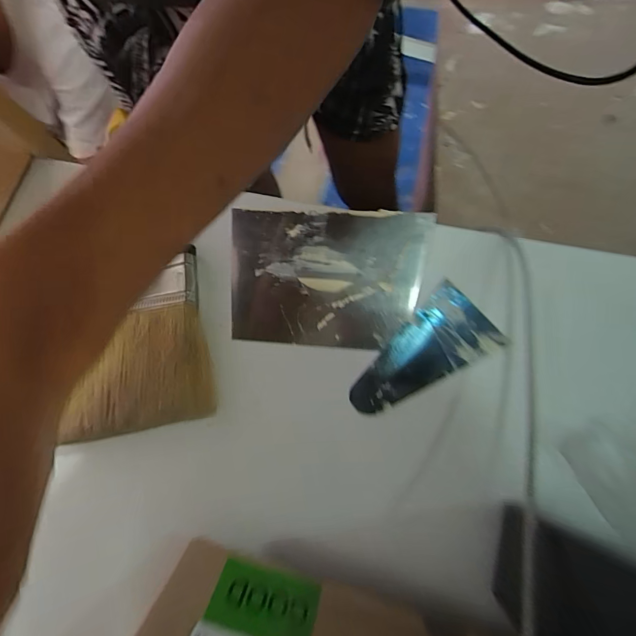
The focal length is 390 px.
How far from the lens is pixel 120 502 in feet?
0.740

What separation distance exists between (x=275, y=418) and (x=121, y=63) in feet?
1.304

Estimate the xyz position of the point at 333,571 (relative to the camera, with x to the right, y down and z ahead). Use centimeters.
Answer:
(0.8, 13.7, 21.1)

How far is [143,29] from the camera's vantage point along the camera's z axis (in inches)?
14.80

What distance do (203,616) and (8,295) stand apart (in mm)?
161

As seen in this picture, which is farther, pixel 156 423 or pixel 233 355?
pixel 233 355

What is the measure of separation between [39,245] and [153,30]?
14.46 inches

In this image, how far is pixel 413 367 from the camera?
241 millimetres

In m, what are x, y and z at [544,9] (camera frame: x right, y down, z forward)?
(0.325, -0.443, 0.558)

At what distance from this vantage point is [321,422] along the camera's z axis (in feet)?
0.785

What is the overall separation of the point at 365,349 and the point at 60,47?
0.711 m

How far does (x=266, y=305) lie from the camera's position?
26.5 centimetres

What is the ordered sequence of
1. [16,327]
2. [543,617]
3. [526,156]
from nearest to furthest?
[16,327], [543,617], [526,156]

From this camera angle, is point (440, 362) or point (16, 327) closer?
point (16, 327)

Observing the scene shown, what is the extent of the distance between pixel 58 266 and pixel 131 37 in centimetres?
37.7

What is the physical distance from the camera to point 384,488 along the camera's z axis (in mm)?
219

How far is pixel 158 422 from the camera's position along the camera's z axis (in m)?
0.228

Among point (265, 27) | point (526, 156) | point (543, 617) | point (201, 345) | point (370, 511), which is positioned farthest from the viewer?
point (526, 156)

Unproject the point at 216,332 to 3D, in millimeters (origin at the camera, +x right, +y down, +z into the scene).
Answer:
(-68, 9, 263)

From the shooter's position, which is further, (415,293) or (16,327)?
(415,293)

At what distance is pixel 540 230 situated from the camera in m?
0.474

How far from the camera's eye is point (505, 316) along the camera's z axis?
24.0cm

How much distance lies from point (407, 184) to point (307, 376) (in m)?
0.708
